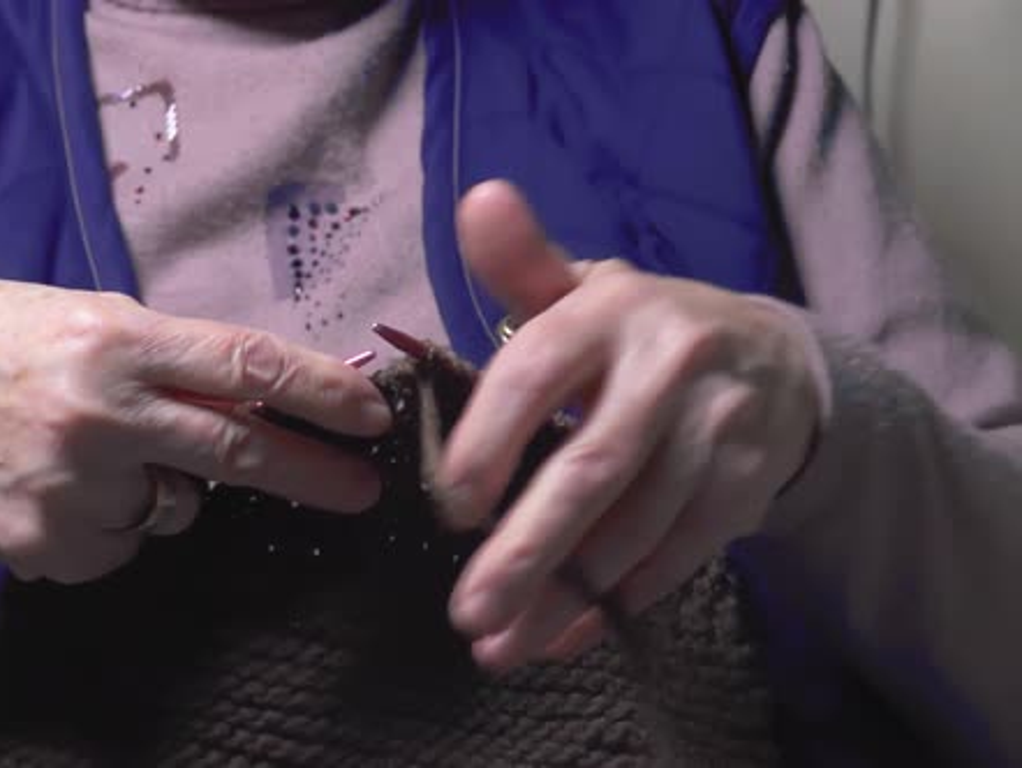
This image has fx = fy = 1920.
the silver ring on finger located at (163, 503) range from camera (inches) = 23
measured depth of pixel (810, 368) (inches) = 23
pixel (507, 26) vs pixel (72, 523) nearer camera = pixel (72, 523)
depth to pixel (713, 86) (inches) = 31
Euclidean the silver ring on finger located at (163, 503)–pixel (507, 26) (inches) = 14
